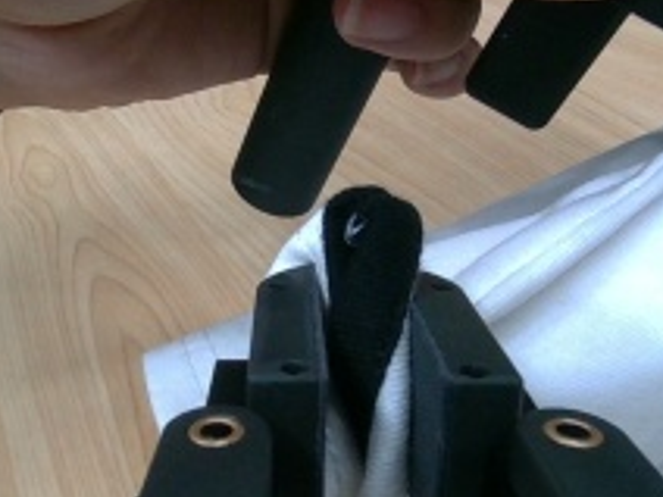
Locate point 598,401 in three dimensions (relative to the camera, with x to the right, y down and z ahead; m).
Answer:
(0.037, 0.021, 0.095)

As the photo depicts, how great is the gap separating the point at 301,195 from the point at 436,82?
0.041 metres

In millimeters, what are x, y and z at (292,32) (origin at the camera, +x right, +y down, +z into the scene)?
(-8, -45, 145)

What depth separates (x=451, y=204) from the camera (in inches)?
10.26

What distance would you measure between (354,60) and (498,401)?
90 mm

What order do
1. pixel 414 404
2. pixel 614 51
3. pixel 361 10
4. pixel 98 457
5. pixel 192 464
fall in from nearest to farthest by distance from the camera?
pixel 192 464 < pixel 414 404 < pixel 361 10 < pixel 98 457 < pixel 614 51

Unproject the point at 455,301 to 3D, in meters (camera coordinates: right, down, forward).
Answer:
(0.017, 0.007, 0.093)

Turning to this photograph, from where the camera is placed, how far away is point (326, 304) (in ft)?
0.314

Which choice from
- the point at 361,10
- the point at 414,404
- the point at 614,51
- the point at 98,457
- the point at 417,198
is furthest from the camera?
the point at 614,51

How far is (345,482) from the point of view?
8.5 cm

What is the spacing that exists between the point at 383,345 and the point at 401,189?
0.620ft

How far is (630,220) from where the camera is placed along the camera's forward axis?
110mm

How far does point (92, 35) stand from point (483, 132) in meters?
0.202

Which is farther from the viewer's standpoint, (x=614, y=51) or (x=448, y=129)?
(x=614, y=51)

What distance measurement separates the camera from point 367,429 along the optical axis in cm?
8.7

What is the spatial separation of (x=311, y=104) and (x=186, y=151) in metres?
0.182

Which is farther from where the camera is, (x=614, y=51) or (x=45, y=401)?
(x=614, y=51)

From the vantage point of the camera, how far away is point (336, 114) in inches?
5.99

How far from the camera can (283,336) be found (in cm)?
8.3

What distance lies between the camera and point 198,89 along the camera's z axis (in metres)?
0.149

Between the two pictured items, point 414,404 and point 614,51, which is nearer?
point 414,404

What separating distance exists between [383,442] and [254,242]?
18.1 centimetres

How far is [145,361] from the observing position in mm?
220
